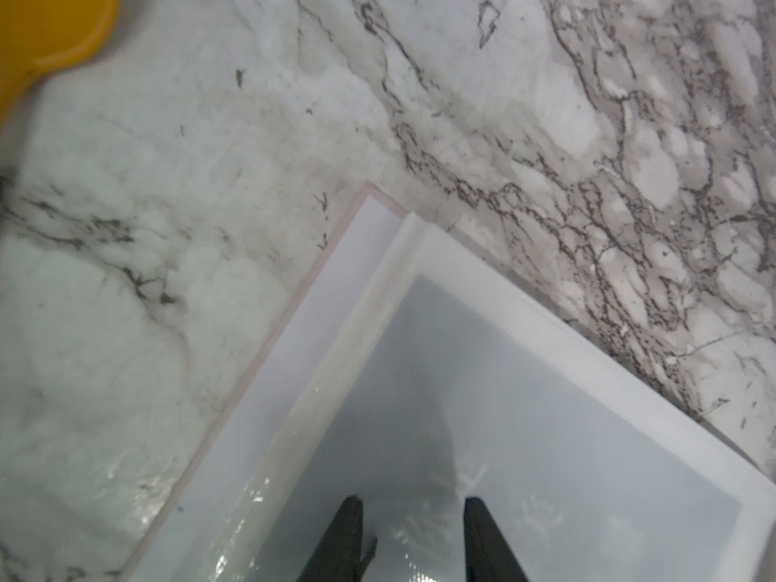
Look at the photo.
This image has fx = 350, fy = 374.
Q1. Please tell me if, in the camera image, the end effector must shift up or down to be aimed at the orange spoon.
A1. up

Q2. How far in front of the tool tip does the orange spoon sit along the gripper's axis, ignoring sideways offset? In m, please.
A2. 0.040 meters

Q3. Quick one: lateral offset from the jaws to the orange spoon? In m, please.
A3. left by 0.088 meters

